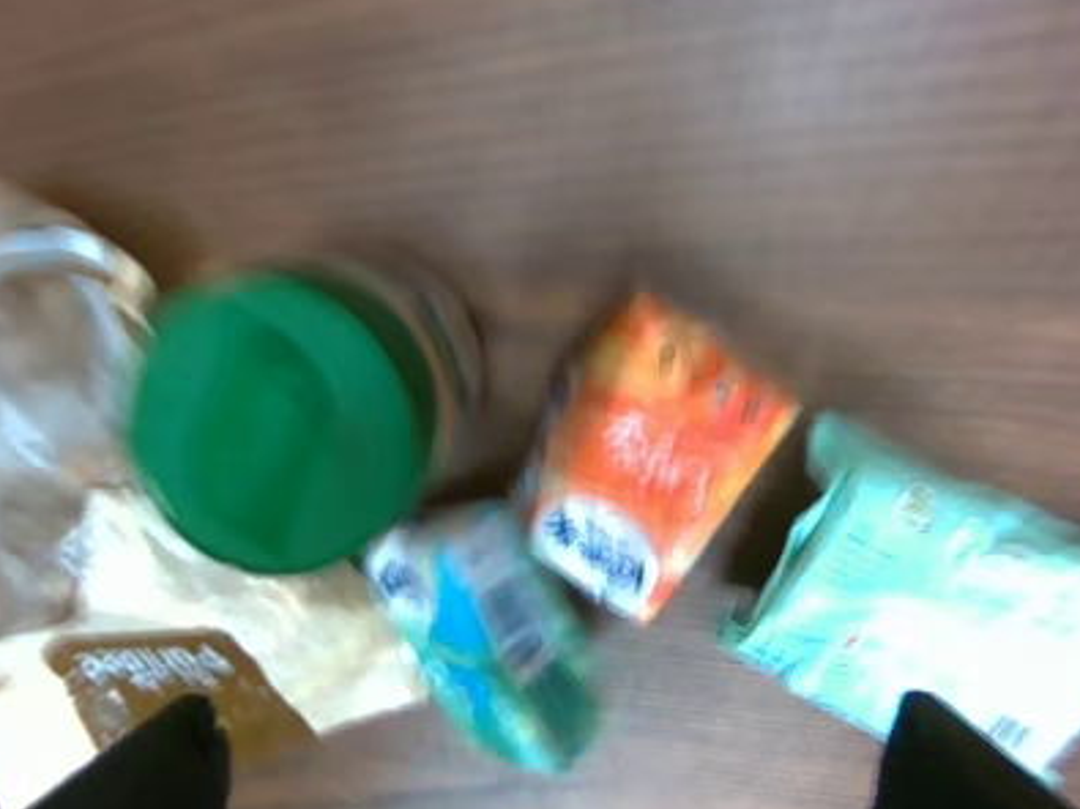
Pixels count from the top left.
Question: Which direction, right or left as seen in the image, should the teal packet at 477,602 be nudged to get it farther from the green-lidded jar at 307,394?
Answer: right

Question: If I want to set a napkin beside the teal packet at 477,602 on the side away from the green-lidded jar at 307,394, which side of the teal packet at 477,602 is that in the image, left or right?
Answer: right

